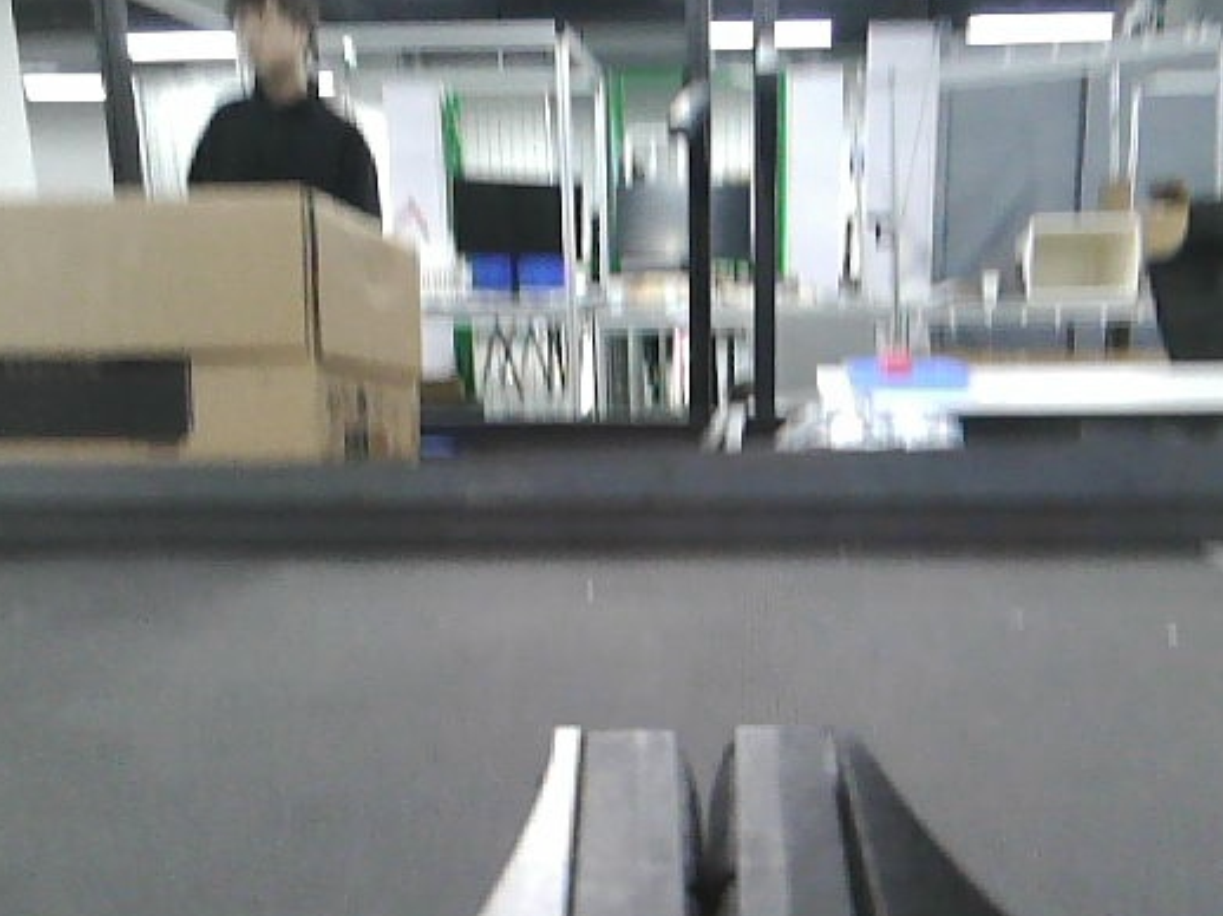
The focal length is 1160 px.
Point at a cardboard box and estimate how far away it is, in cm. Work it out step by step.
Location: (223, 324)
Edge pixels: (184, 204), (184, 456)
Size in the image = 456 - 204 = 252 px
Actual size ≈ 20.4 cm
Distance from the camera = focal length · actual size / size in the image = 1160 · 20.4 / 252 = 93.9 cm
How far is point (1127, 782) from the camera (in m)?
0.531
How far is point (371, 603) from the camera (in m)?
0.823
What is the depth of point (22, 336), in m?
0.961
